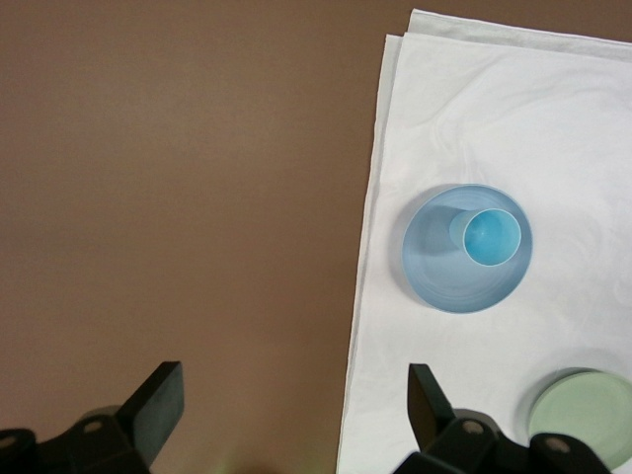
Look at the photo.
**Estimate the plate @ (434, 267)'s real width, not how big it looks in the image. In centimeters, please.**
19.8 centimeters

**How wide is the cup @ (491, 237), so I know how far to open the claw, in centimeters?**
9.1 centimeters

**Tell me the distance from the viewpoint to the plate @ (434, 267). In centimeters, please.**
58.4 centimeters

